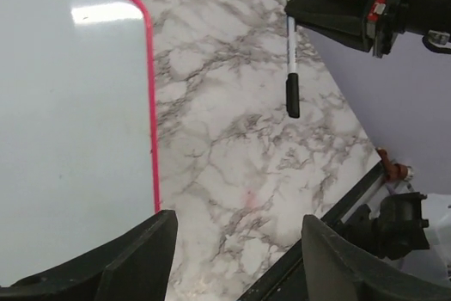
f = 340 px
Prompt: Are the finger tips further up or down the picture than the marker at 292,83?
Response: Down

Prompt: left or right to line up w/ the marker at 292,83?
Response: Right

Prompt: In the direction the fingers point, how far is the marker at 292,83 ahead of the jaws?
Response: Approx. 7.5 in

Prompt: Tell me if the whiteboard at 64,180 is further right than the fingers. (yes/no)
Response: No

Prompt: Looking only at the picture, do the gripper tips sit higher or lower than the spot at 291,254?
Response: Higher

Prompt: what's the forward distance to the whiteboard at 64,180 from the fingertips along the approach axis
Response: Approx. 3.6 in

